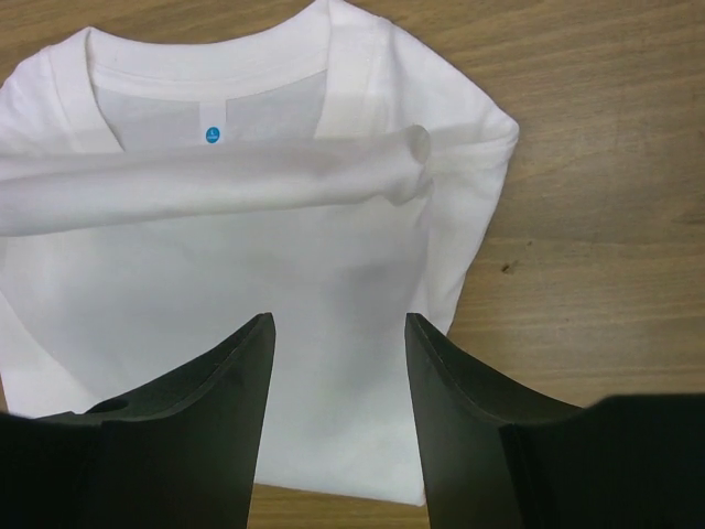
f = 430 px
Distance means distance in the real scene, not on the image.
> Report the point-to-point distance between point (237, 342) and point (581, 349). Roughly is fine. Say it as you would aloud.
Eighteen centimetres
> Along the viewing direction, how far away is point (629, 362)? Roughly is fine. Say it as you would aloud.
Twenty-one centimetres
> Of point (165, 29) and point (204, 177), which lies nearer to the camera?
Point (204, 177)
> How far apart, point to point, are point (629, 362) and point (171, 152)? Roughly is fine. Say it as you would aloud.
Twenty-six centimetres
